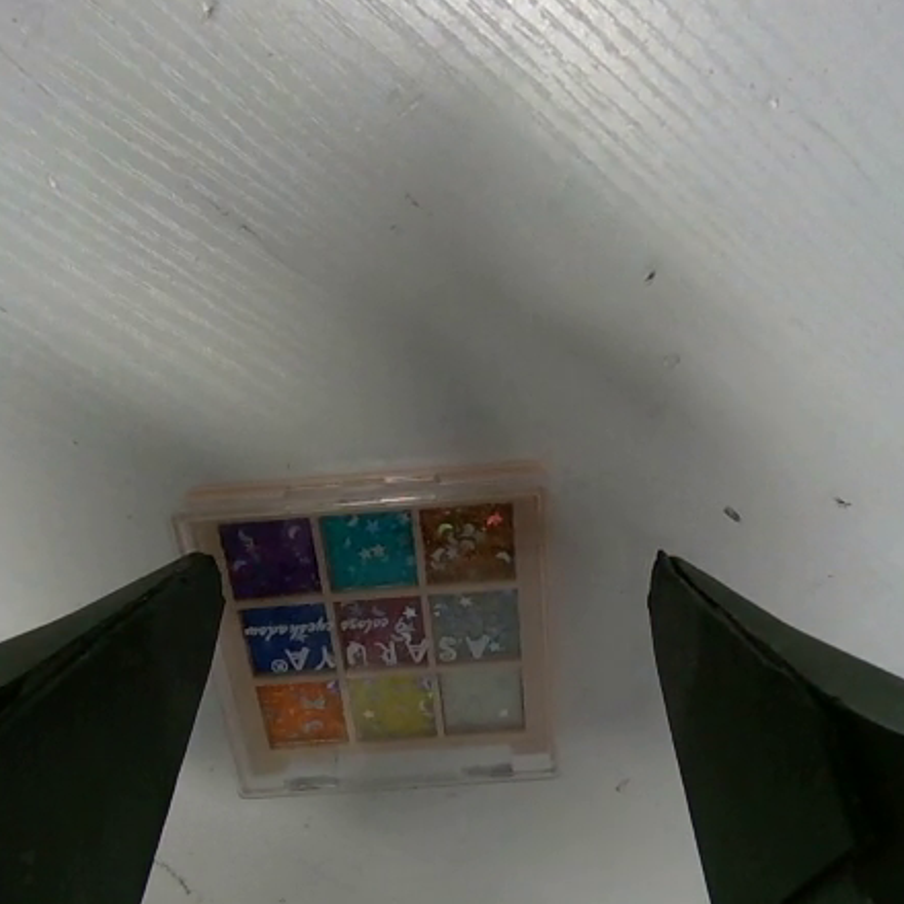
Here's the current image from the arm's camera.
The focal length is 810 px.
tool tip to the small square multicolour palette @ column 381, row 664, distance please 32 millimeters
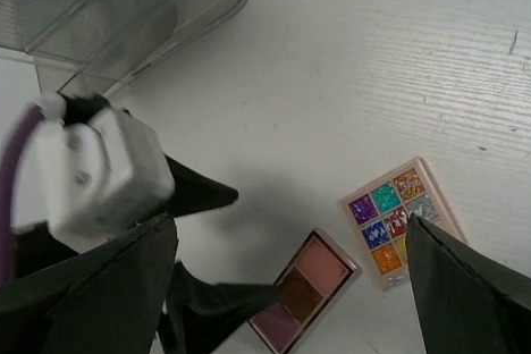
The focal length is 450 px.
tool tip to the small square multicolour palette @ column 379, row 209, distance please 178 millimeters
